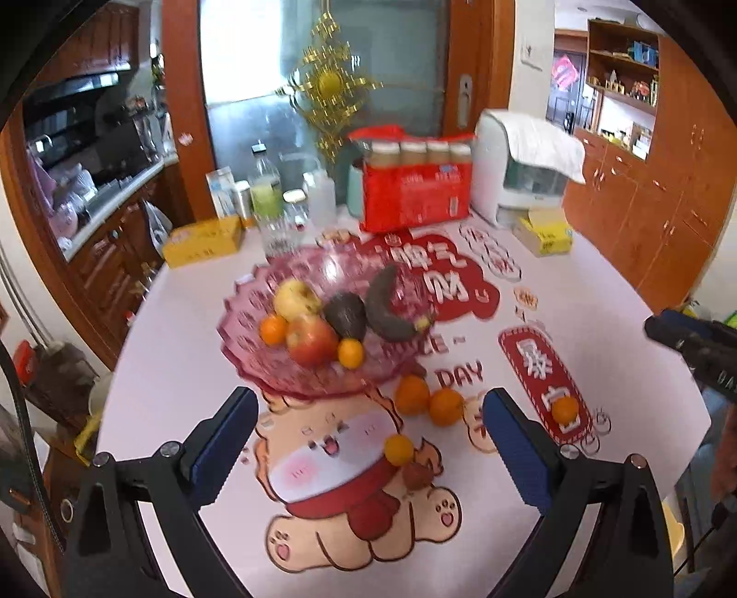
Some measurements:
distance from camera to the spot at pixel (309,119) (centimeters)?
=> 56.7 centimeters
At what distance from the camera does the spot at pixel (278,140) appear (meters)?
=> 0.585 meters
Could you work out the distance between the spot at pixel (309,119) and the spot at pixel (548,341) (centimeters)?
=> 69.9 centimeters
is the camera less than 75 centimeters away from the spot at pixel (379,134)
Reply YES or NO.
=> YES
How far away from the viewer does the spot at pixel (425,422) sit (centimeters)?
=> 31.3 centimeters
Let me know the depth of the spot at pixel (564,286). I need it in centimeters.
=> 49.3 centimeters
